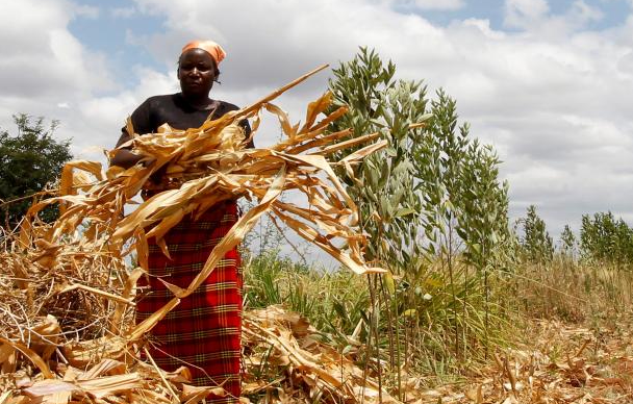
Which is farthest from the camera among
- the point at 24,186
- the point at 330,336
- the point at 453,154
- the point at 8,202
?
the point at 24,186

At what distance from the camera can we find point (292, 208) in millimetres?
2866

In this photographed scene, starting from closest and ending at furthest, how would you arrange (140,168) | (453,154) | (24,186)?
(140,168), (453,154), (24,186)

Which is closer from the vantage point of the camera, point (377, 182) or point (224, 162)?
point (224, 162)

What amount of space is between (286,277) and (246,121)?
5.03 metres

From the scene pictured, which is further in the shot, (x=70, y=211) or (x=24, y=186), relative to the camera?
(x=24, y=186)

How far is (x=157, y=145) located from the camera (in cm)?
288

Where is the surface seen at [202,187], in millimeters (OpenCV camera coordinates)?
(-352, -46, 2779)

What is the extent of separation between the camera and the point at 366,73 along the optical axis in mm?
4771

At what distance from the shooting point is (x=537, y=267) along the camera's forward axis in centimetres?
1258

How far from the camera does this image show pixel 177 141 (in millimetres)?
2889

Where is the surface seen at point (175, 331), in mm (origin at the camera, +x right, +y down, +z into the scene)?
(-532, 479, 3443)

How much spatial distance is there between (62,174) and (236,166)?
2.17 ft

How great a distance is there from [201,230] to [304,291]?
4097 mm

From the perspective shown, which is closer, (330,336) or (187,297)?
(187,297)

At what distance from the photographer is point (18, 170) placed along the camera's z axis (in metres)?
14.1

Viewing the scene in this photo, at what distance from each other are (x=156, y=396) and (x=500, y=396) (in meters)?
3.94

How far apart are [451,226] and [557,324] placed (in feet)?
11.2

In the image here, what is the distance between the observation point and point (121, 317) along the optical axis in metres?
2.59

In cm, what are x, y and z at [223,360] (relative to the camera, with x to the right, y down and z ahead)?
(-35, 59, 346)

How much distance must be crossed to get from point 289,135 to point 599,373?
4.84 meters

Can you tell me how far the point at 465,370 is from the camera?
660 cm

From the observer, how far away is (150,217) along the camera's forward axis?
2.81m
